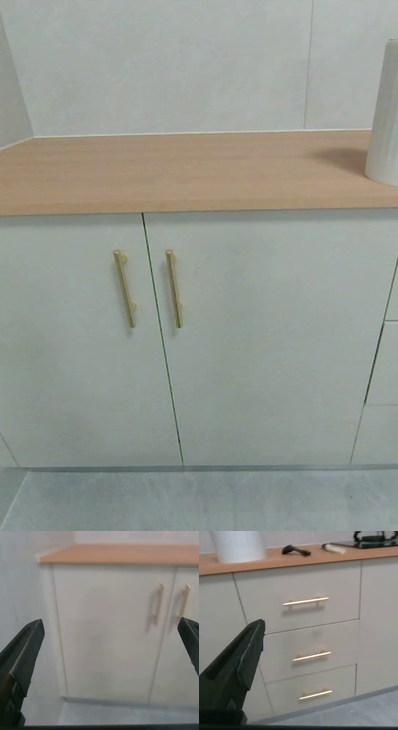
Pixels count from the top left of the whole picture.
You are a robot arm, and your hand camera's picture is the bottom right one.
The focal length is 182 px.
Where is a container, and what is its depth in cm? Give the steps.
Position in the image: (238, 544)
Opposite edges: (214, 547), (265, 547)
Apparent size = 265 − 214 = 51 px
Physical size ≈ 15.0 cm
Depth = focal length × physical size ÷ apparent size = 182 × 15.0 ÷ 51 = 53.5 cm
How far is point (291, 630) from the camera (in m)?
0.663
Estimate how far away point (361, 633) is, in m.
0.761
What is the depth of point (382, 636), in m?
0.802
